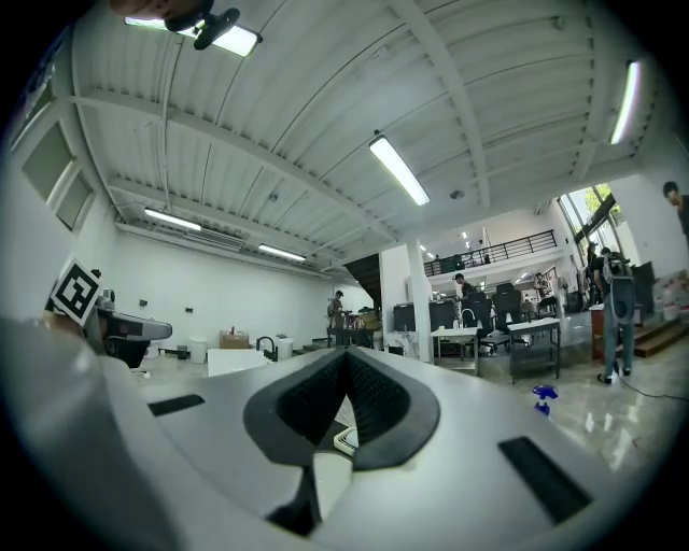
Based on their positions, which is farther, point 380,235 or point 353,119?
point 380,235

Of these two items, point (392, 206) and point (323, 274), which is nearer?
point (392, 206)

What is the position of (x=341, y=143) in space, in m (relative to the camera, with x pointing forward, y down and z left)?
(1.655, -1.526, 0.058)

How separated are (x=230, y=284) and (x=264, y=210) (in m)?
2.43

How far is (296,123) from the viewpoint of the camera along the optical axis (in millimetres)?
1358

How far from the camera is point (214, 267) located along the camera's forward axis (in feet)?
11.98

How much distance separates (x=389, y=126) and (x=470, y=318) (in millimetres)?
3246

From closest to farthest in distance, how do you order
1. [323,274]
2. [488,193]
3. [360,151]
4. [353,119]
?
1. [353,119]
2. [360,151]
3. [488,193]
4. [323,274]

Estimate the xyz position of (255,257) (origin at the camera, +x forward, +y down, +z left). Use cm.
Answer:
(434.3, -39.6, 262.5)

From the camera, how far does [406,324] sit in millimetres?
3329

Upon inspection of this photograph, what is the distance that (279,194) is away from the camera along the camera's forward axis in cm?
244.8

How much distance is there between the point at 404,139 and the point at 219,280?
4.92 metres

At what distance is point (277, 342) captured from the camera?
4.06 metres

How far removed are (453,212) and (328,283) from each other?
4829mm

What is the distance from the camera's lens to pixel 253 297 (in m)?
4.26

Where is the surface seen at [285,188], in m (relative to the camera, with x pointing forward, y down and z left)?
(2.351, -1.318, 0.970)

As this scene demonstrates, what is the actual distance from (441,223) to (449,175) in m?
1.18

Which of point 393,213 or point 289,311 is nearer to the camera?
point 393,213

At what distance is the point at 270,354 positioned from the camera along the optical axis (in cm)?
180.7

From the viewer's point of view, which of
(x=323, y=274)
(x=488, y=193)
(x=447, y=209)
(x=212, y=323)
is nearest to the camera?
(x=488, y=193)

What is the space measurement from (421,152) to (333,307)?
4687 mm

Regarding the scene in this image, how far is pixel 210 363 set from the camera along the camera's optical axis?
1.31m

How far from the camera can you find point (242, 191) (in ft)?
7.48
